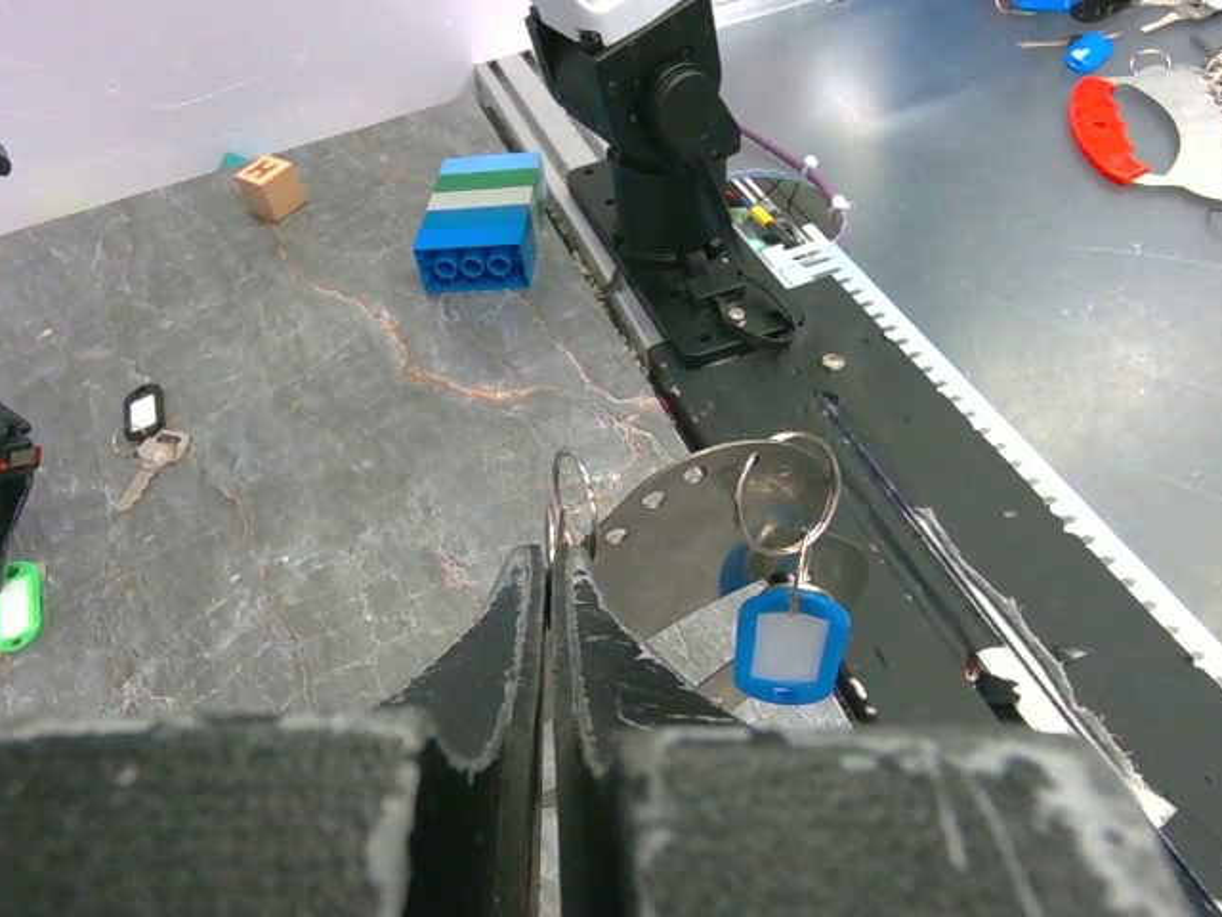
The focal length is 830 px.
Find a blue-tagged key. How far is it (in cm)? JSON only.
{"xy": [787, 644], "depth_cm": 17.4}
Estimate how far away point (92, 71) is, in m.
0.594
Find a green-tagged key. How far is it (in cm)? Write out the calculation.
Pixel: (16, 602)
Opposite edges: (15, 562), (15, 650)
Size in pixels = 650 - 562 = 88 px
Physical size ~ 4.1 cm
Depth = focal length * physical size / size in pixels = 830 * 4.1 / 88 = 38.7 cm
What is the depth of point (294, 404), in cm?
44.6
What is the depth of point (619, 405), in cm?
41.3
